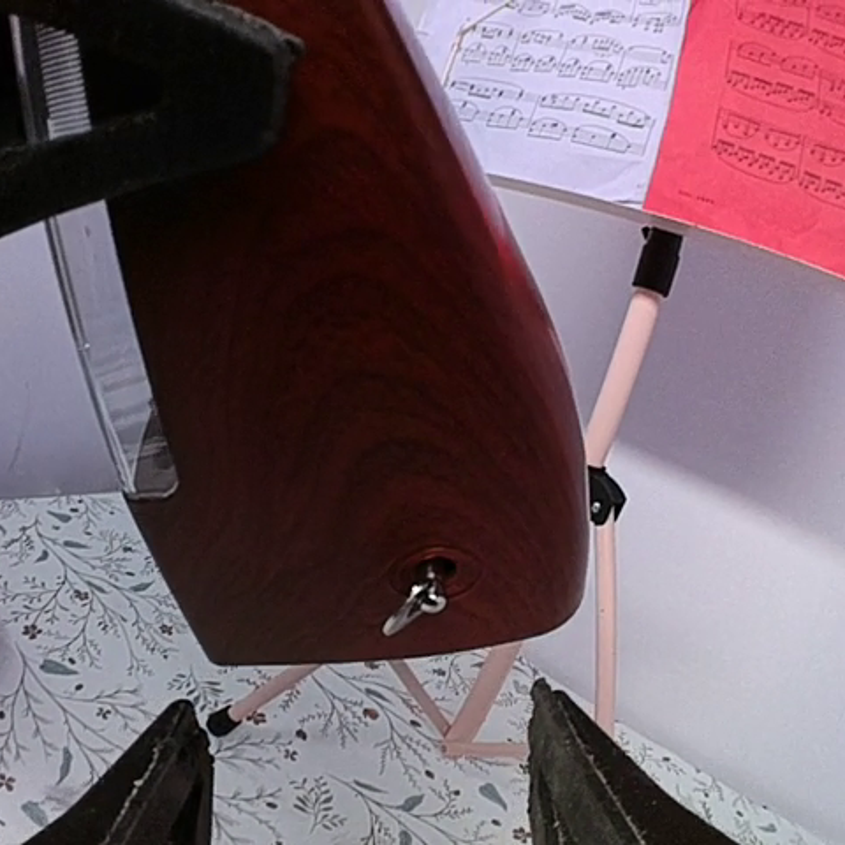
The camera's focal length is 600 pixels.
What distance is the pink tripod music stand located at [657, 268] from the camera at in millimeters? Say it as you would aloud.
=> three hundred twenty-two millimetres
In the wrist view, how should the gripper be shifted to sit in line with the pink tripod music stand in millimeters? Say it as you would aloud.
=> right one hundred seventy-eight millimetres; up thirty-two millimetres
